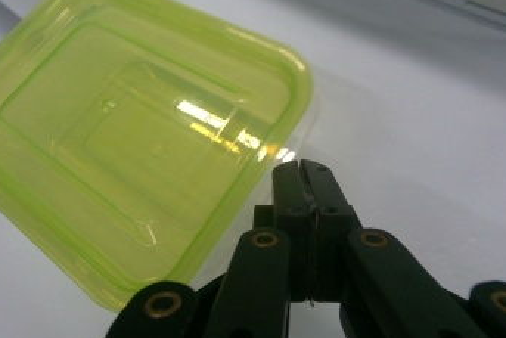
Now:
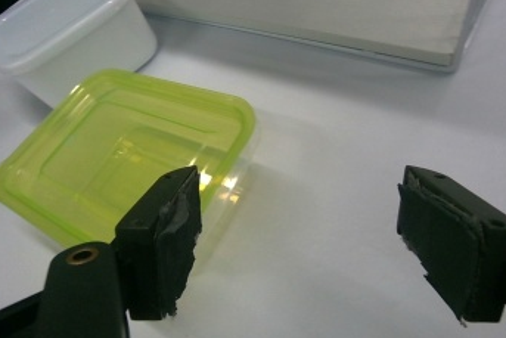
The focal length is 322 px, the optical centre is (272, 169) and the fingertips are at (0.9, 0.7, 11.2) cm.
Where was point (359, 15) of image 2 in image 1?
out of view
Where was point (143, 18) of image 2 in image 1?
out of view
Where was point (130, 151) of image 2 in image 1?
[123, 93]
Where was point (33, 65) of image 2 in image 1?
out of view
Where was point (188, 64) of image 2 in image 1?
out of view
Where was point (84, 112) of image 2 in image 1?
[64, 33]
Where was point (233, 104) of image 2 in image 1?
[282, 58]
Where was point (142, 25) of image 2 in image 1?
out of view
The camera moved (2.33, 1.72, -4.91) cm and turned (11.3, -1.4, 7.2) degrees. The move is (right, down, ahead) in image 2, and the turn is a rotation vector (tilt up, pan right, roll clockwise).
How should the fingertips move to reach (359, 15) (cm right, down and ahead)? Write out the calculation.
In image 1: out of view, so can't triangulate
Depth: about 24.5 cm
Right of the camera = (x - centre x) * depth / focal length = (359 - 272) * 24.5 / 322 = 6.6 cm
Down from the camera = (y - centre y) * depth / focal length = (15 - 169) * 24.5 / 322 = -11.7 cm
Offset = (right, down, depth) - fingertips = (6.6, -11.7, 24.5) - (0.9, 0.7, 11.2) = (5.7, -12.4, 13.3) cm
Would the fingertips close on that exact spot? no
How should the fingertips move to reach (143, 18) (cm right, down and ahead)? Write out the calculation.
In image 1: out of view, so can't triangulate
Depth: about 28.7 cm
Right of the camera: about -11.6 cm
Down from the camera: about -13.6 cm
Offset = (right, down, depth) - fingertips = (-11.6, -13.6, 28.7) - (0.9, 0.7, 11.2) = (-12.5, -14.3, 17.5) cm
Would the fingertips close on that exact spot? no
